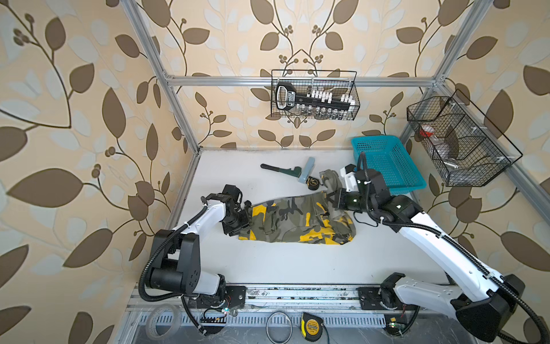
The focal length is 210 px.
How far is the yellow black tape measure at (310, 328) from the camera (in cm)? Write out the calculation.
Real size ≈ 7.4 cm
Edge pixels: (299, 326), (322, 329)
Size in the image = √((322 − 299)² + (329 − 326)²) = 23 px
Distance = focal length × real size ÷ size in the image = 210 × 7.4 ÷ 23 = 67.6 cm
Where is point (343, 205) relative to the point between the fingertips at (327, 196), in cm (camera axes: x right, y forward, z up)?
2.9, -9.8, -1.5
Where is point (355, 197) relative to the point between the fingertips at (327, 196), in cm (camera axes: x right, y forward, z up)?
5.3, -12.7, 1.2
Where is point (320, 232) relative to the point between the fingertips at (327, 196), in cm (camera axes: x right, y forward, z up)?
-0.3, 12.8, -16.3
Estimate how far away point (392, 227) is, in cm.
52.2
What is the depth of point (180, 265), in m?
0.436
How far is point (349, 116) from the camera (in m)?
0.892
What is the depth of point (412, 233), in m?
0.479
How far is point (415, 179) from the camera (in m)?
0.989
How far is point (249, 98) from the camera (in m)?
1.015
